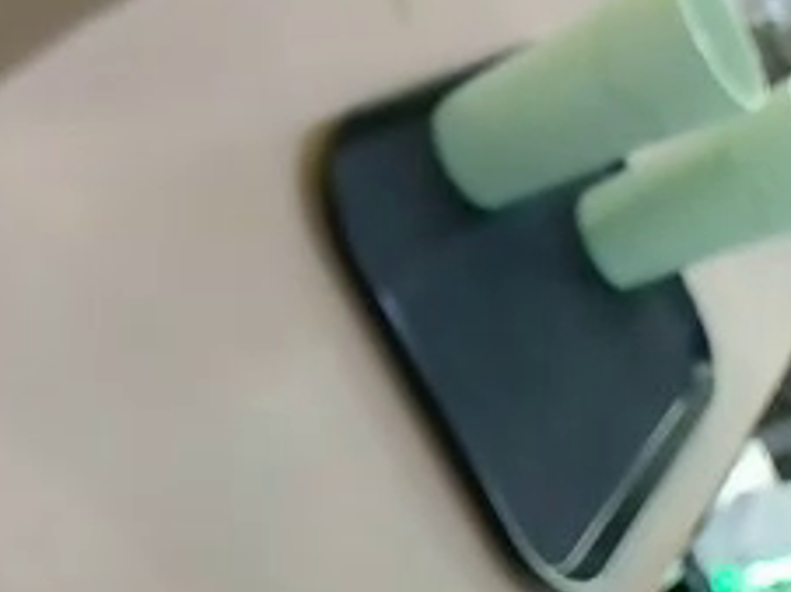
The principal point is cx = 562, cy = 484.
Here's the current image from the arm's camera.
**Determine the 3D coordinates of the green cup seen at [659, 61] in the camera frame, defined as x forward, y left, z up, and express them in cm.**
(59.0, -4.7, 20.5)

